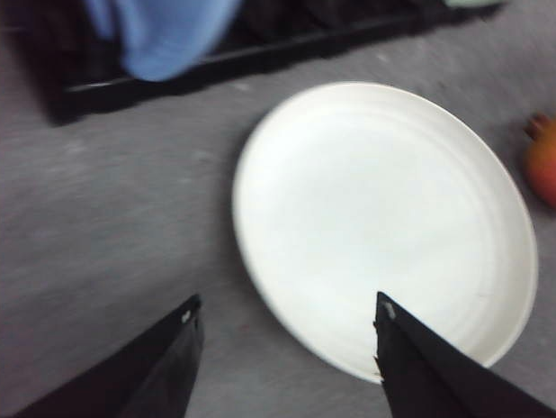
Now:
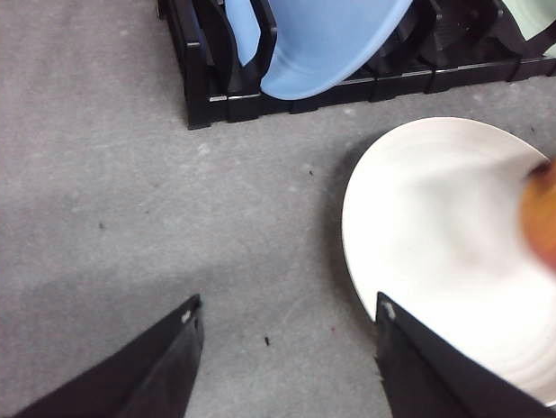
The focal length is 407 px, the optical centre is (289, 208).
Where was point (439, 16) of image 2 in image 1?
out of view
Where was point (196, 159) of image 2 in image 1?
[66, 160]
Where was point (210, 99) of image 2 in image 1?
[70, 89]
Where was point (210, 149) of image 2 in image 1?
[83, 146]
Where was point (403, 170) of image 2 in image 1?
[306, 145]
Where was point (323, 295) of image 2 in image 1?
[228, 293]
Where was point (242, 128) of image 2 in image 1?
[118, 118]
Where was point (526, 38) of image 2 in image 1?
out of view
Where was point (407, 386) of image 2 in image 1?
on the gripper
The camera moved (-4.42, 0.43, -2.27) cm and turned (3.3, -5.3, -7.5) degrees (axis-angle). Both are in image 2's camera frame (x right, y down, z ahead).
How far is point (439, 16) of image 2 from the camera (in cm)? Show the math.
In image 1: out of view, so can't triangulate
Estimated depth ~ 29.1 cm
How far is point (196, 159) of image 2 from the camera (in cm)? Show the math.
In image 1: (66, 160)
Lens distortion: small
Corrected for the turn = (66, 160) rotated by (-3.3, 5.3, 7.5) degrees = (120, 160)
Disparity in x = 120 - 196 = -76 px
Pixels from centre = 120 - 289 = -169 px
Depth = (focal length * move right - pixels from centre * move ahead) / disparity = (407 * (-4.42) - (-169) * (-2.27)) / (-76) = (-1798.94 - 383.63) / (-76) = -2182.57 / (-76) = 28.7 cm
